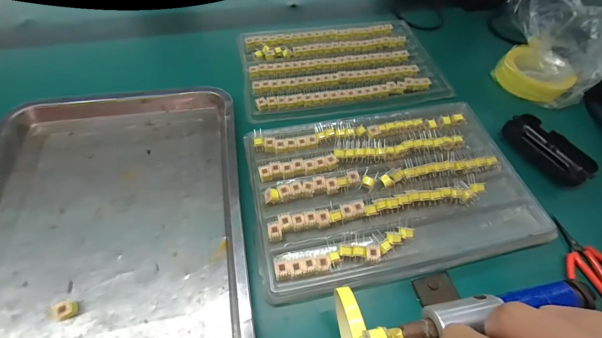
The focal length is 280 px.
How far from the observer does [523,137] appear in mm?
402

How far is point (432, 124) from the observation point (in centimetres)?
38.2

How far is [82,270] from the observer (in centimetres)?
28.3

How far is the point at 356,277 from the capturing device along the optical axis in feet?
0.920

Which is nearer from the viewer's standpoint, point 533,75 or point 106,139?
point 106,139

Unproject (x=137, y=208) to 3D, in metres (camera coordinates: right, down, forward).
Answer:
(-0.191, 0.047, 0.324)

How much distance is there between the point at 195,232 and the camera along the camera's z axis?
1.019ft

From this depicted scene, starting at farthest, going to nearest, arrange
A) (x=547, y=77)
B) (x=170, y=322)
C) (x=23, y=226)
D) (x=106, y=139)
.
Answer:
1. (x=547, y=77)
2. (x=106, y=139)
3. (x=23, y=226)
4. (x=170, y=322)

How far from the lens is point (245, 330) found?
0.778 feet

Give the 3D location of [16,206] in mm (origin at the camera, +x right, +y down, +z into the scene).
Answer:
(-318, 42, 311)

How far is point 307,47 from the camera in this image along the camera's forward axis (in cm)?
47.0

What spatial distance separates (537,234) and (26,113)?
0.627m

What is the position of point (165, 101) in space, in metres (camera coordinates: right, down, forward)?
(-0.195, -0.097, 0.401)

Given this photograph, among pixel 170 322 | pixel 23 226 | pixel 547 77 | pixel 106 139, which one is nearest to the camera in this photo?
pixel 170 322

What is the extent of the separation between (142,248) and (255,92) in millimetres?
259

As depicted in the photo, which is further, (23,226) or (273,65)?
(273,65)

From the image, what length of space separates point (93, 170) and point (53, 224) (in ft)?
0.251

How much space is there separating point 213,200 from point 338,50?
1.080ft

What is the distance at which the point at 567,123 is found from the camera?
435 millimetres

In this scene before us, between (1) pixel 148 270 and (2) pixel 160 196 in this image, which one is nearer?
(1) pixel 148 270

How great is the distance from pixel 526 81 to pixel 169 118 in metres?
0.534

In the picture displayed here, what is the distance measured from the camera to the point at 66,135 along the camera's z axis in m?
0.375

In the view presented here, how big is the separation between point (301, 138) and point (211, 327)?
0.228 metres
